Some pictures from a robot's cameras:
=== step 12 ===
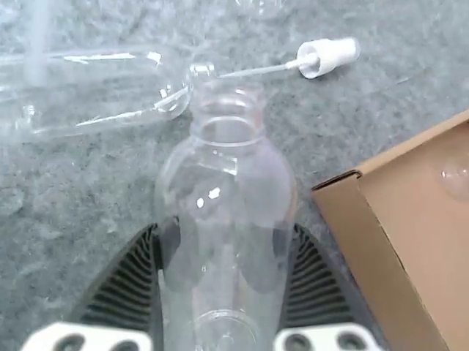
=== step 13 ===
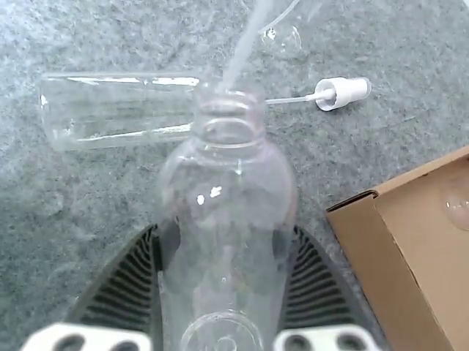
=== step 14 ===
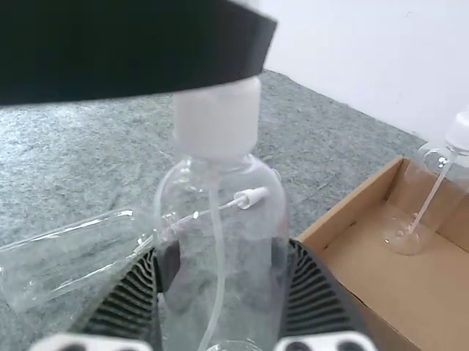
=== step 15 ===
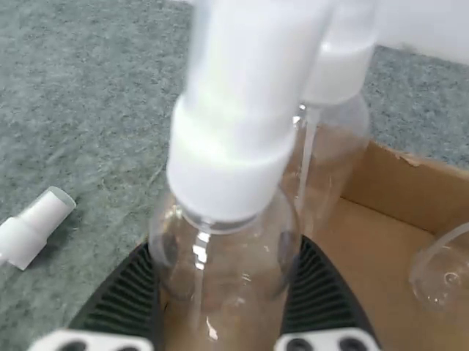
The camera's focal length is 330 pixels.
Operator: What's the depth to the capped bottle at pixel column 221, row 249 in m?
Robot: 0.091 meters
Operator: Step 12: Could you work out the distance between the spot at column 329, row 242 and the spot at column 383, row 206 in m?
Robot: 0.049 meters
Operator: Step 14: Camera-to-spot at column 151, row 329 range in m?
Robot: 0.085 meters
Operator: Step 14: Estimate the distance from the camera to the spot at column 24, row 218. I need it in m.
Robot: 0.276 meters
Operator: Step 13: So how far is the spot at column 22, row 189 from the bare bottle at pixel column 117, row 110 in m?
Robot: 0.070 meters
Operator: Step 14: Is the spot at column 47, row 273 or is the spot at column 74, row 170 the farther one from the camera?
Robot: the spot at column 74, row 170
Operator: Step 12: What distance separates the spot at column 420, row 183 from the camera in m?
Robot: 0.238 meters
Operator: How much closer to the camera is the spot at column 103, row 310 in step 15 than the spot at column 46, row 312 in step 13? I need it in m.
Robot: 0.085 meters
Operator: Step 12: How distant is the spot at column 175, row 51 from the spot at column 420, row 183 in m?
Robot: 0.193 meters
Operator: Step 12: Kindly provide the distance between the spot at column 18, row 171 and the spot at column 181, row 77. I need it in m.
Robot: 0.106 meters
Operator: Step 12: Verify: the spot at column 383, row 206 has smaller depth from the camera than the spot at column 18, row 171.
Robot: no
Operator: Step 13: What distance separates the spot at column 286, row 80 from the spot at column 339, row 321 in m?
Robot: 0.205 meters
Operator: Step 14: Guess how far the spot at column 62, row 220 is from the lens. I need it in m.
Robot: 0.278 meters
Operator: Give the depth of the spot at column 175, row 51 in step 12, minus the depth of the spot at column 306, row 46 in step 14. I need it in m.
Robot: -0.259 meters
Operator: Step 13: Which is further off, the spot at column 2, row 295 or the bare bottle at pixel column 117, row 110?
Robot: the bare bottle at pixel column 117, row 110
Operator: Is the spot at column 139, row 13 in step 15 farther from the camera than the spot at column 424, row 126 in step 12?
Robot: yes
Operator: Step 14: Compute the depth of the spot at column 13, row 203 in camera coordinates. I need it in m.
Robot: 0.286 meters
